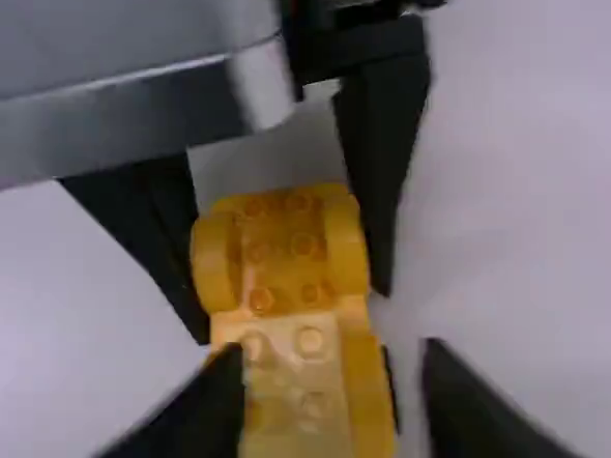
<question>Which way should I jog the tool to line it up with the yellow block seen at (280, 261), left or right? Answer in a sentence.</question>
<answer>For alignment with the yellow block seen at (280, 261), the direction of travel is left.</answer>
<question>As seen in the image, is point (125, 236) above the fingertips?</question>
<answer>Yes.</answer>
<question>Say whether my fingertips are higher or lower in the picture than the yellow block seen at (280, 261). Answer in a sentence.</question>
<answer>The fingertips are lower in the picture.</answer>
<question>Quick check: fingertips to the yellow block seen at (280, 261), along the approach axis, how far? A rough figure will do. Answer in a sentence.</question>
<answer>To be level with the yellow block seen at (280, 261), the gripper must still advance 4 centimeters.</answer>
